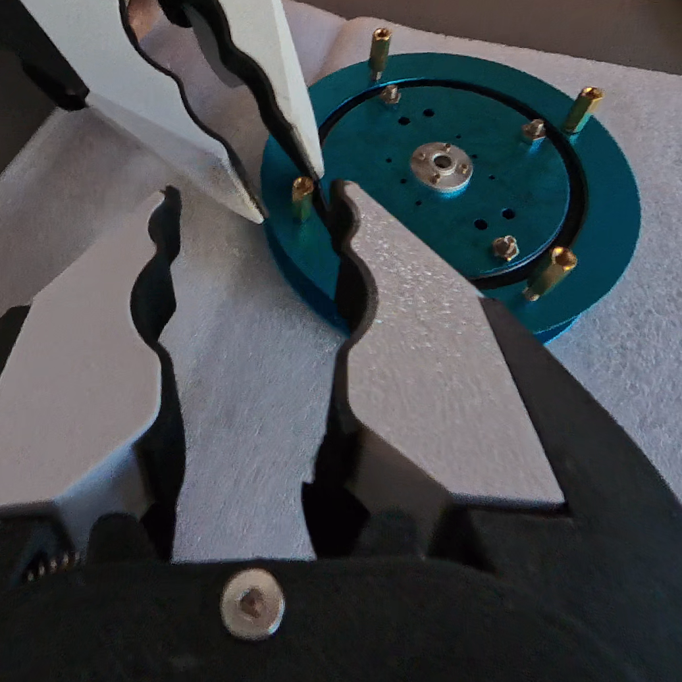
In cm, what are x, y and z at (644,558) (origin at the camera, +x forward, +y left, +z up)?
(6.9, -3.1, -2.1)

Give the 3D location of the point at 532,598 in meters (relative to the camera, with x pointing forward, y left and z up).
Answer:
(0.060, -0.017, -0.023)

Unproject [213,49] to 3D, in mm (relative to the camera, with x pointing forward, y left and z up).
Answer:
(175, 47, 110)

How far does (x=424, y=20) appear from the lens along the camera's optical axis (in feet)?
0.803

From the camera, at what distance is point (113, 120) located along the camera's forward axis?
0.456 feet

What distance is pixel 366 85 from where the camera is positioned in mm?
188

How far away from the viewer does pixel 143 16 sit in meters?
0.179

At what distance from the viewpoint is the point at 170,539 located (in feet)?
0.497

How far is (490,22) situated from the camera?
9.71 inches

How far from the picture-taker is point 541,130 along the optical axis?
179 millimetres

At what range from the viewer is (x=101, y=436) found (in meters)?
0.070

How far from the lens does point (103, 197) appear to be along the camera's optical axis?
188 millimetres
